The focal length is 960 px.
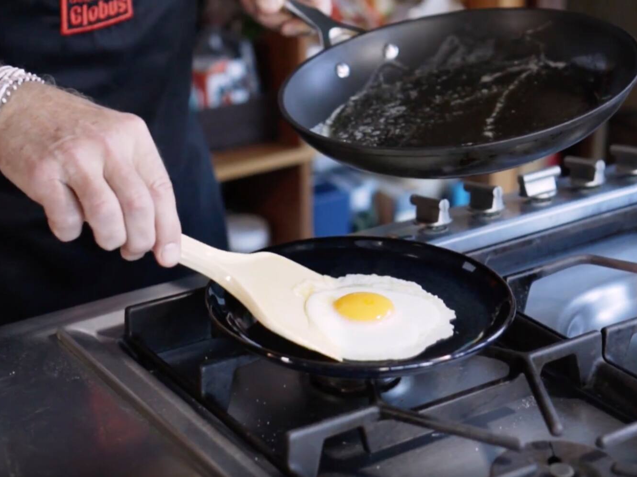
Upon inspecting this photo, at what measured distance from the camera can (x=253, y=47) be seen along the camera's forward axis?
204 centimetres

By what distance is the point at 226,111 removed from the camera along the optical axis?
195cm

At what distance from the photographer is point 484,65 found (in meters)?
1.05

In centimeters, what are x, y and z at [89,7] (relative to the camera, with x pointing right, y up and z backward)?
(-27, 28, -116)

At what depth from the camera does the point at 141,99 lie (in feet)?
4.09

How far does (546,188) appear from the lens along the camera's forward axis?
3.35 feet

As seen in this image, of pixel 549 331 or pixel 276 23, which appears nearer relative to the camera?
pixel 549 331

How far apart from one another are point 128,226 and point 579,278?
1.47 feet

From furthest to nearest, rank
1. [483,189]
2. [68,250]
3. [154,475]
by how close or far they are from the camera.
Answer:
[68,250], [483,189], [154,475]

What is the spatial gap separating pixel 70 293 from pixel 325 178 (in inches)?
43.2

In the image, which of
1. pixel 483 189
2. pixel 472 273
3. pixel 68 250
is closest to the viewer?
pixel 472 273

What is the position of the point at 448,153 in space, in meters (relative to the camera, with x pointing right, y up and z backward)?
(0.11, 0.07, -0.79)

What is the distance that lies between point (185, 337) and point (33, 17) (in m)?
0.50

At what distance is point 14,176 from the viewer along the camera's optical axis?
2.56ft

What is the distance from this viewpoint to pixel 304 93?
3.26 ft

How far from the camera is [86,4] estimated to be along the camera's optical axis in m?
1.16

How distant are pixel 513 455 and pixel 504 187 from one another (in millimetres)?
1634

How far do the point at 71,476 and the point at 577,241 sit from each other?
1.86 feet

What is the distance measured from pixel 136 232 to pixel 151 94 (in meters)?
0.53

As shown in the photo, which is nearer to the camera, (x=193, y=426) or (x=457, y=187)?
(x=193, y=426)

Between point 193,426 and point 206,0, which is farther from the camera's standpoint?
point 206,0

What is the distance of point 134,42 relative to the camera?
1.21 metres

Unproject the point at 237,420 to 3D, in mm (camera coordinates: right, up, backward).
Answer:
(-59, -134, -713)
